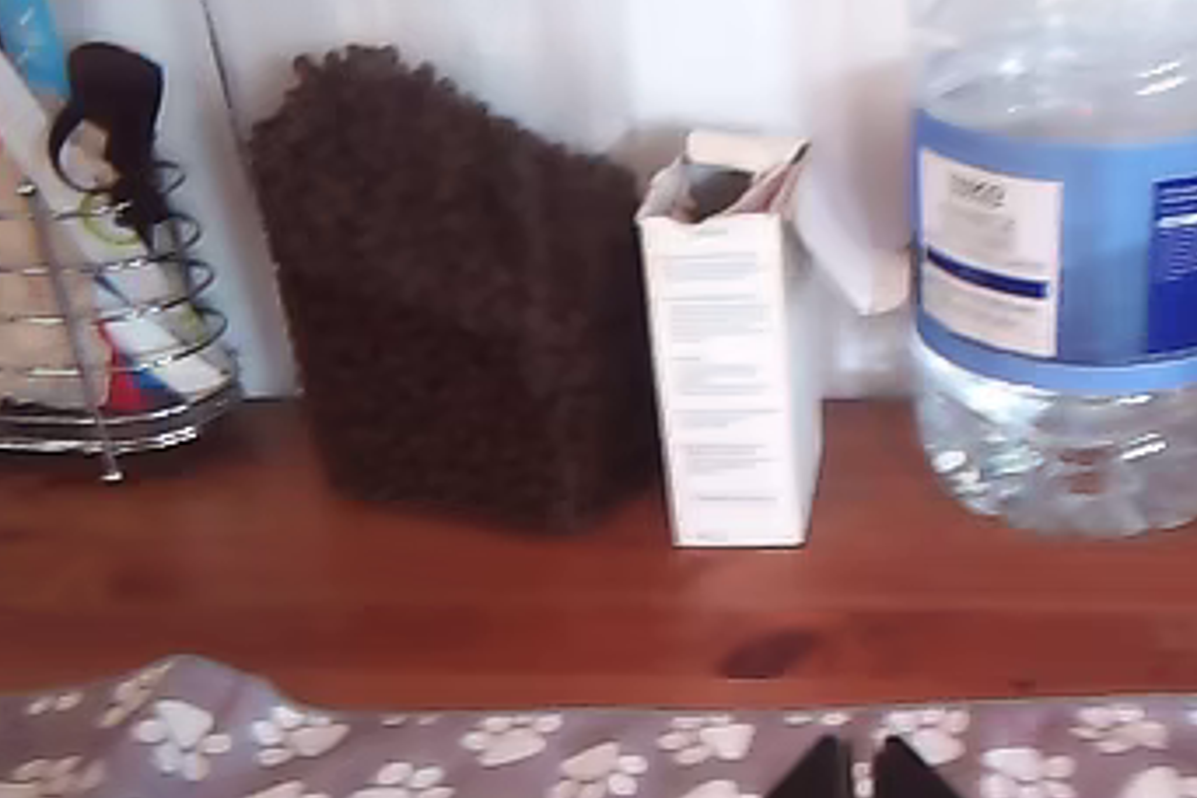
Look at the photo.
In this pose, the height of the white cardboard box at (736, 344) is 144 mm.
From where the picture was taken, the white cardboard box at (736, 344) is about 612 mm away.
